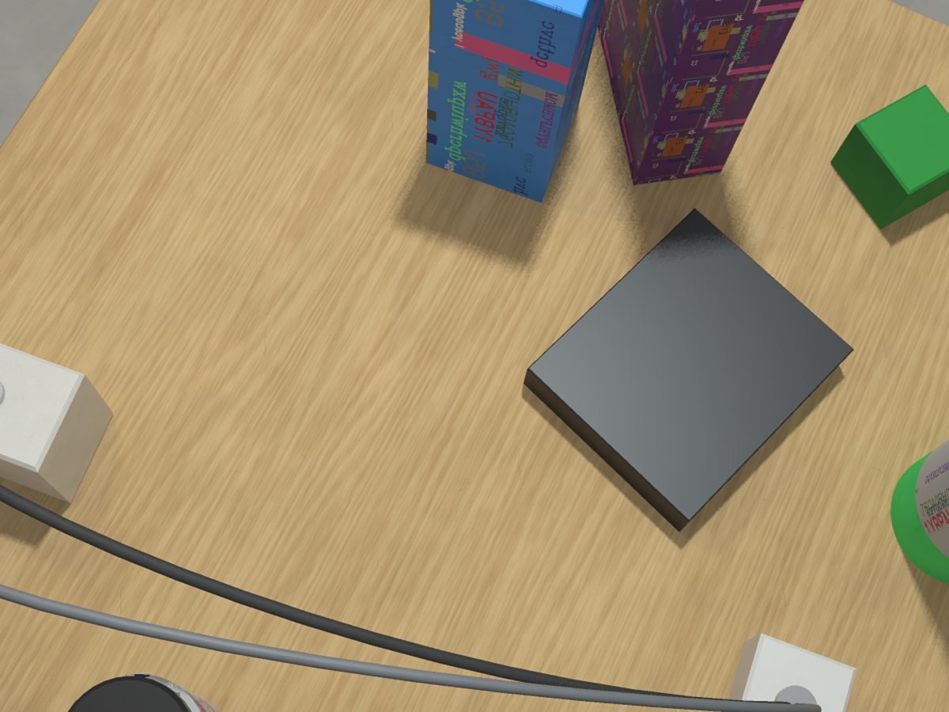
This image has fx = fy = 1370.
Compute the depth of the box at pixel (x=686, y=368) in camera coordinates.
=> approx. 757 millimeters
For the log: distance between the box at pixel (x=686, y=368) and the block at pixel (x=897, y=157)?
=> approx. 174 millimeters
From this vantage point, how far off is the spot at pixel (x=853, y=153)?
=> approx. 804 millimeters
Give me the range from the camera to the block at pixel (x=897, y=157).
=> approx. 779 millimeters
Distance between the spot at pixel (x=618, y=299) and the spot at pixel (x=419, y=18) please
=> approx. 229 millimeters
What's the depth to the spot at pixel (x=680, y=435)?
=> approx. 745 millimeters
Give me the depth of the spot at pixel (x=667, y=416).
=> approx. 748 millimeters
